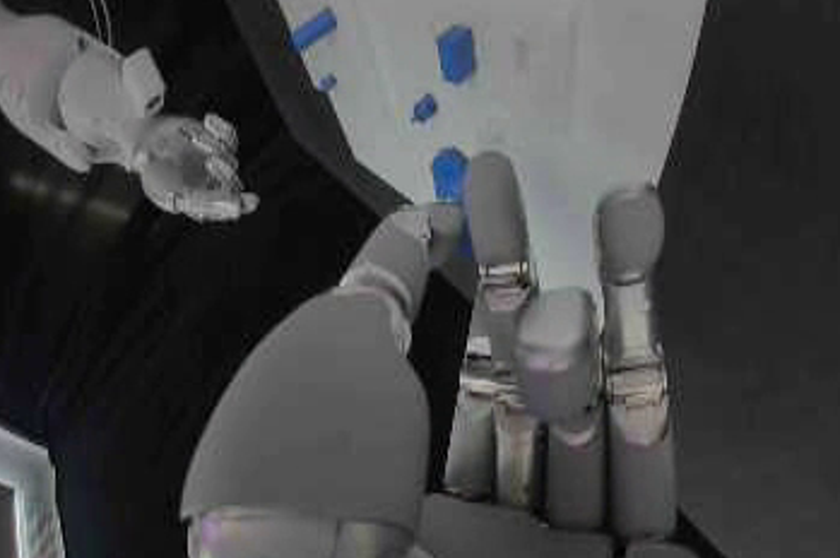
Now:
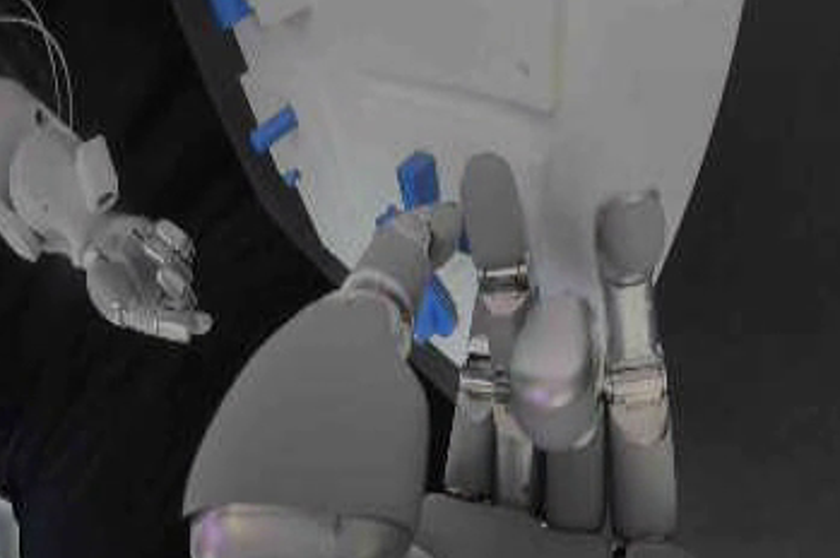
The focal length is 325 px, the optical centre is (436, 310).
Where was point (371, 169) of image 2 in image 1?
[409, 58]
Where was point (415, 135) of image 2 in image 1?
[452, 11]
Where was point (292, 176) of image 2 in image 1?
[326, 84]
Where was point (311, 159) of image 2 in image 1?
[348, 57]
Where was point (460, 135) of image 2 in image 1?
[494, 5]
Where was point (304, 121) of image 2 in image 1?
[342, 20]
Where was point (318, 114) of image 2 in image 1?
[357, 11]
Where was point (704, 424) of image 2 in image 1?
[725, 294]
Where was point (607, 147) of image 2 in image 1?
[624, 2]
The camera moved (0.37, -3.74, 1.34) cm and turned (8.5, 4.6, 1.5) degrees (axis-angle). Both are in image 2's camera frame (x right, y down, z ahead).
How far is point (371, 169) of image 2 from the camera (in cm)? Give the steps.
Same point in image 1: (409, 58)
Lens distortion: too large to triangulate
Depth by eye ≈ 21.6 cm
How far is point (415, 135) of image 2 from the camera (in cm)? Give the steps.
Same point in image 1: (452, 11)
Lens distortion: too large to triangulate
Depth by eye ≈ 15.7 cm
